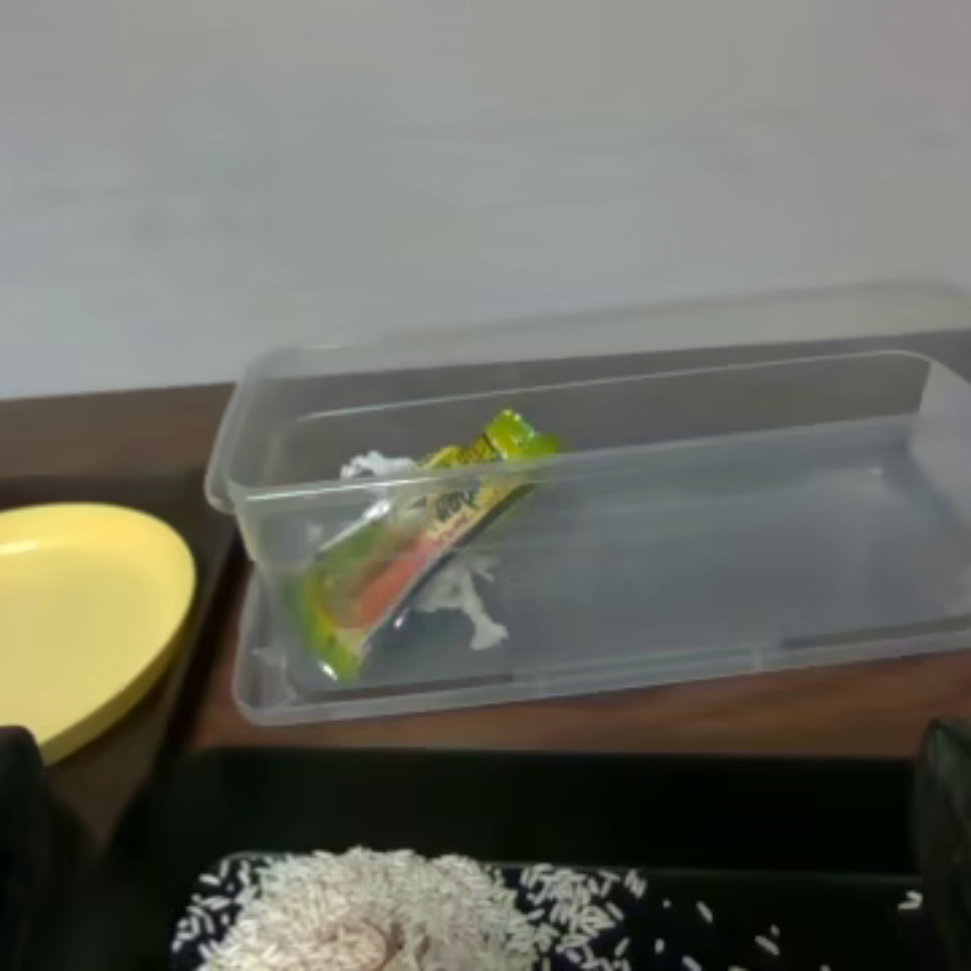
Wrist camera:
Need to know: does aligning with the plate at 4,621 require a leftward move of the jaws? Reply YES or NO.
YES.
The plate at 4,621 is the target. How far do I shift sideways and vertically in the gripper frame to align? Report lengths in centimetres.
21.1 left, 15.3 down
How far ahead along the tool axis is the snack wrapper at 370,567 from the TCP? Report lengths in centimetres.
21.9
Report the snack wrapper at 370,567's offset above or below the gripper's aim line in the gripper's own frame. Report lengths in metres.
0.098 down
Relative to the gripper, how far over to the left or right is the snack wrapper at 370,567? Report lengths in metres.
0.036 left
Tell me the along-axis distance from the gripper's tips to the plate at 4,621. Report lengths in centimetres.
26.3
